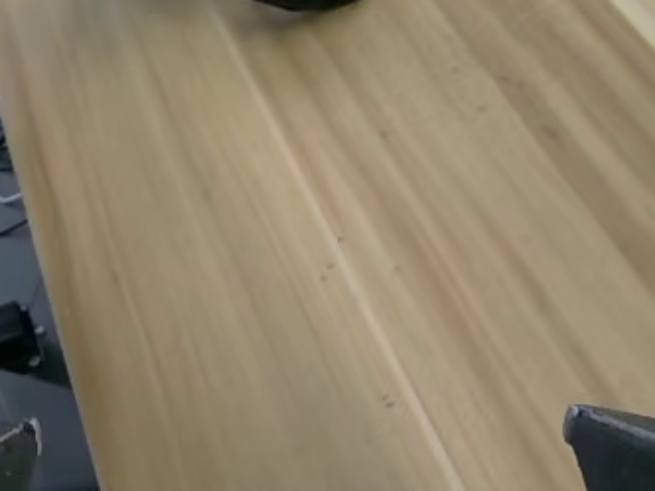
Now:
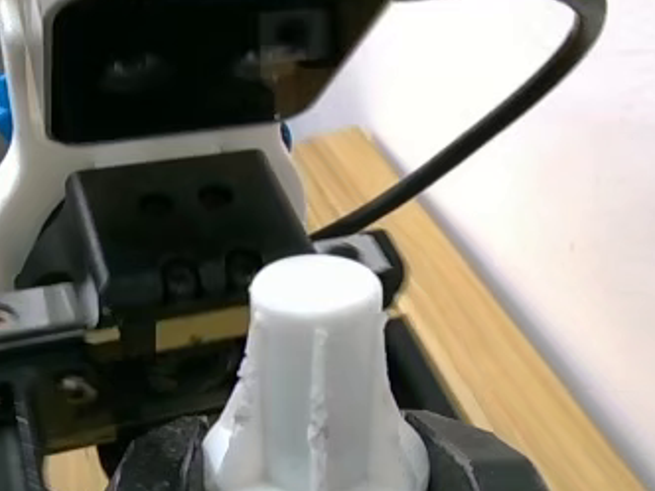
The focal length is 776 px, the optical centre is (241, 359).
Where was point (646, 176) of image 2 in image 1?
out of view
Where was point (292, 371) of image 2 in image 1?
out of view
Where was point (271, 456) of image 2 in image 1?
moved
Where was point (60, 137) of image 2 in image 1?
out of view
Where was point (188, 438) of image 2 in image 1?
on the gripper
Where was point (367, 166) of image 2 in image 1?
out of view
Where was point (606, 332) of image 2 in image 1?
out of view
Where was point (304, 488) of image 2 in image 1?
out of view
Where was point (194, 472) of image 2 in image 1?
on the gripper
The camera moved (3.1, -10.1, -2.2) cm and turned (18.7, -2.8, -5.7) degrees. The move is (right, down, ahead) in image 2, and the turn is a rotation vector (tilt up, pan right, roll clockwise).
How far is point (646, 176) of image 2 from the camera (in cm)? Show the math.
Same point in image 1: out of view, so can't triangulate
Depth by eye: about 29.2 cm
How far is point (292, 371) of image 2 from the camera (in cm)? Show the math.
Same point in image 1: out of view, so can't triangulate
Depth by eye: about 7.7 cm
